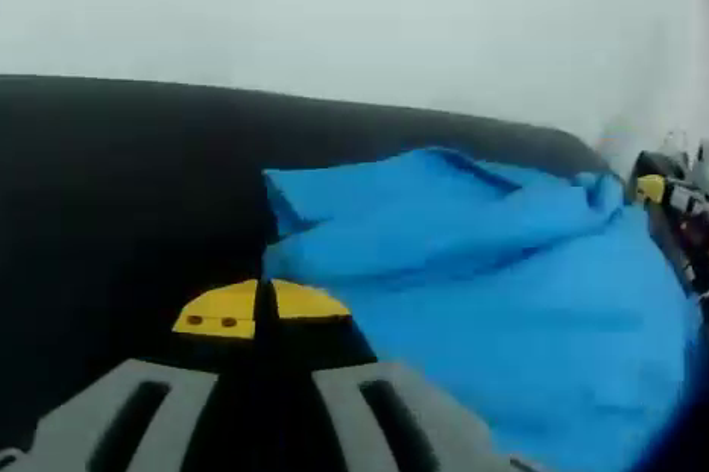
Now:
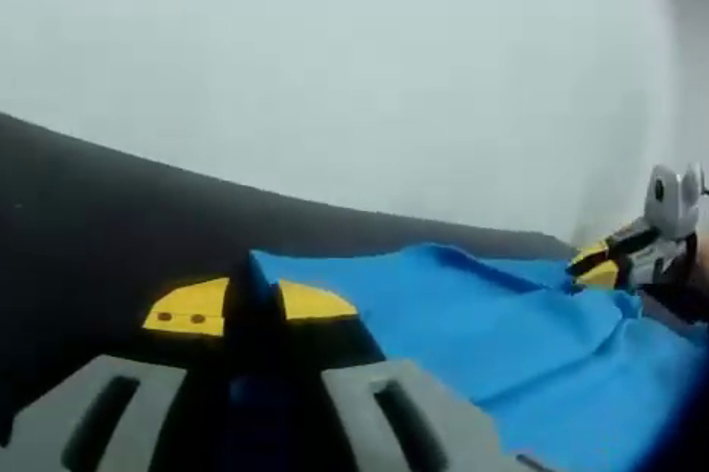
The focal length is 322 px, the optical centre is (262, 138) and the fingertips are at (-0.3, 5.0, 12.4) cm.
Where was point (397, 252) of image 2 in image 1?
[402, 155]
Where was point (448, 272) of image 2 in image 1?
[449, 177]
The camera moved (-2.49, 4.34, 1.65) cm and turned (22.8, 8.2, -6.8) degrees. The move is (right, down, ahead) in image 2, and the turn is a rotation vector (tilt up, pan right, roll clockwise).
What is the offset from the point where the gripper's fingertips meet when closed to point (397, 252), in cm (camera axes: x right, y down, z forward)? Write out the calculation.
In image 1: (402, 155)
Lens distortion: too large to triangulate
Depth ≈ 19.6 cm
Right of the camera ≈ 9.3 cm
Down from the camera ≈ 7.8 cm
From the fingertips = (right, down, depth) − fingertips = (9.3, 7.8, 19.6) − (-0.3, 5.0, 12.4) = (9.6, 2.8, 7.2) cm
Is that point where the fingertips would close? no
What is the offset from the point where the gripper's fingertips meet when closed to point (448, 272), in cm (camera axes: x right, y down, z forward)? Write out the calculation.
In image 1: (449, 177)
Lens distortion: too large to triangulate
Depth ≈ 17.9 cm
Right of the camera ≈ 12.7 cm
Down from the camera ≈ 9.2 cm
From the fingertips = (right, down, depth) − fingertips = (12.7, 9.2, 17.9) − (-0.3, 5.0, 12.4) = (13.0, 4.2, 5.5) cm
Is that point where the fingertips would close? no
